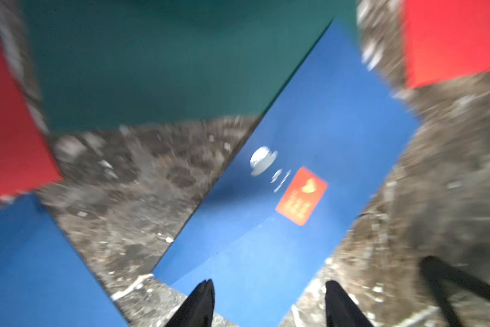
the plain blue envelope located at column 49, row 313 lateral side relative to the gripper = left
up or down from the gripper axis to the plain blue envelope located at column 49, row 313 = down
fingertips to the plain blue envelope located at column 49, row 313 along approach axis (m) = 0.024
